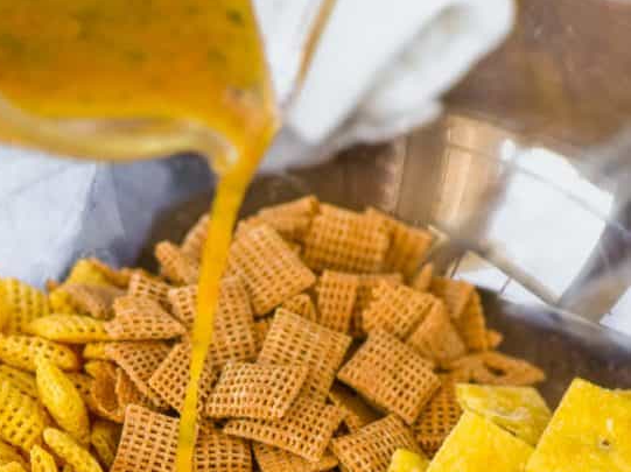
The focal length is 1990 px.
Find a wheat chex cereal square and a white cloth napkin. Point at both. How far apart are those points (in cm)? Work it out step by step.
Wheat chex cereal square: at (391, 375), depth ~ 46.1 cm
White cloth napkin: at (394, 44), depth ~ 50.5 cm
Offset in the image plane ~ 8.6 cm
Depth offset = 50.5 - 46.1 = 4.4 cm
Total distance = sqrt(offset in the image plane**2 + depth offset**2) = sqrt(8.6**2 + 4.4**2) = 9.7 cm
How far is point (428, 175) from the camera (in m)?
0.499
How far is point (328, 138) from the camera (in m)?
0.505
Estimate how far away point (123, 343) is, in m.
0.456
